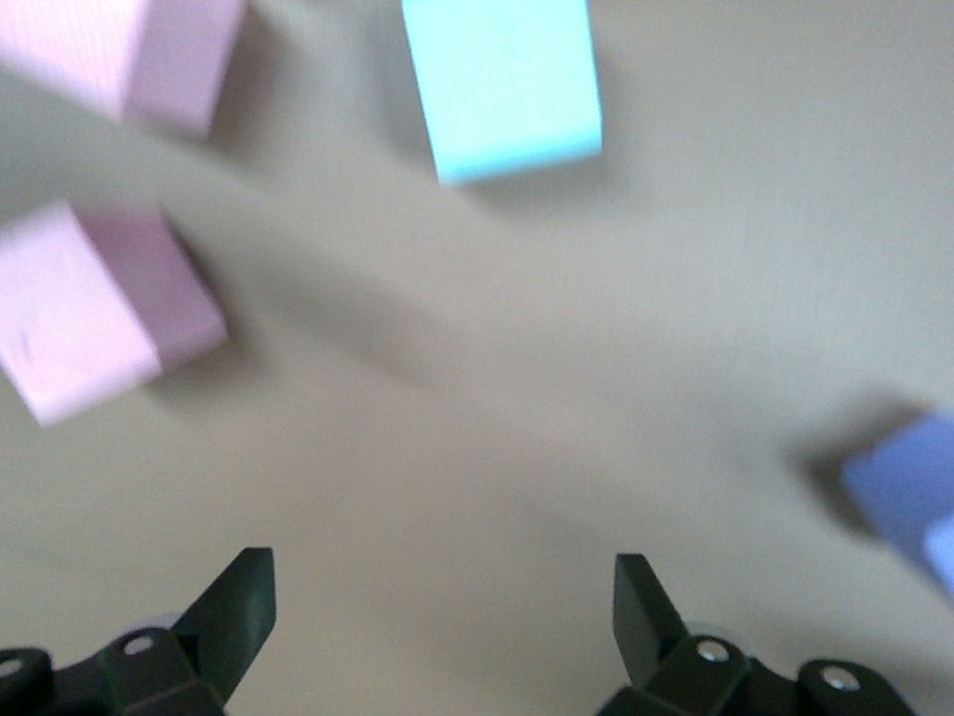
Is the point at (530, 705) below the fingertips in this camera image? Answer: Yes.
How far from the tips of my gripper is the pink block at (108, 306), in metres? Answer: The distance separating the pink block at (108, 306) from the fingertips is 0.166 m.
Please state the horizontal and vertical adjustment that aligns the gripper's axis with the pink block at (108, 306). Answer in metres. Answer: To line the gripper up with the pink block at (108, 306) in its own frame, it should move 0.132 m left and 0.079 m up.
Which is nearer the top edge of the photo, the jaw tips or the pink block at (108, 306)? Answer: The pink block at (108, 306) is closer to the top edge than the jaw tips.
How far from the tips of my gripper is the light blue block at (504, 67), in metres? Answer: The distance separating the light blue block at (504, 67) from the fingertips is 0.162 m.
